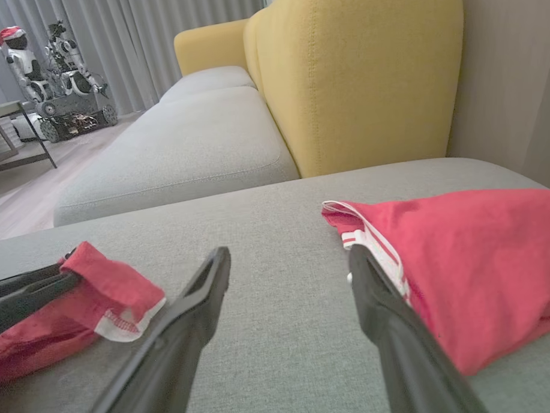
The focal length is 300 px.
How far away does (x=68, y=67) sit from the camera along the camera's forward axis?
3.026m

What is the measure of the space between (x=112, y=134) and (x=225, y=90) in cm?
183.1

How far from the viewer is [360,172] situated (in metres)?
0.469

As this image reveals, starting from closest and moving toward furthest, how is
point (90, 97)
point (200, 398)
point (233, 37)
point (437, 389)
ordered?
point (437, 389), point (200, 398), point (233, 37), point (90, 97)

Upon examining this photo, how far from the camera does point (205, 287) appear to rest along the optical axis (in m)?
0.086

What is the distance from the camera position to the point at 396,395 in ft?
0.210

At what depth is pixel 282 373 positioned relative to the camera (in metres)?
0.197

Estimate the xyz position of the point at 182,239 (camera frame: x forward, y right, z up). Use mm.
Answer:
(354, -110, -40)

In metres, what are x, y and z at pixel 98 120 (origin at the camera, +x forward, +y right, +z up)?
(3.101, -1.790, 0.870)

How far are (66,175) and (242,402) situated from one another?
7.421 ft

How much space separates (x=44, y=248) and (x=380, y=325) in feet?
1.574

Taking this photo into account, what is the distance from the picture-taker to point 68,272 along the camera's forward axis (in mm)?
204

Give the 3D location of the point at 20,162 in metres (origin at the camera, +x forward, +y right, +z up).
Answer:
(2.086, -1.769, 0.306)

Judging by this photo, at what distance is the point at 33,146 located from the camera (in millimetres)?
2992

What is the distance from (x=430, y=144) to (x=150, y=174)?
23.81 inches

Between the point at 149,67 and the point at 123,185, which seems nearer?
the point at 123,185

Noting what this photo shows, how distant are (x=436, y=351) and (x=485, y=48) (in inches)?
24.62

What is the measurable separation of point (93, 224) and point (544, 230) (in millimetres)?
548

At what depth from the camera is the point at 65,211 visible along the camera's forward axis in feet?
2.129

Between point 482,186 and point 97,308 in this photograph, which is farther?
point 482,186

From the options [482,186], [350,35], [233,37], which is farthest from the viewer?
[233,37]

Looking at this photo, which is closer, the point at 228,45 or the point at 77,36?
the point at 228,45

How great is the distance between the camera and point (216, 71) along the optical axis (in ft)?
7.788
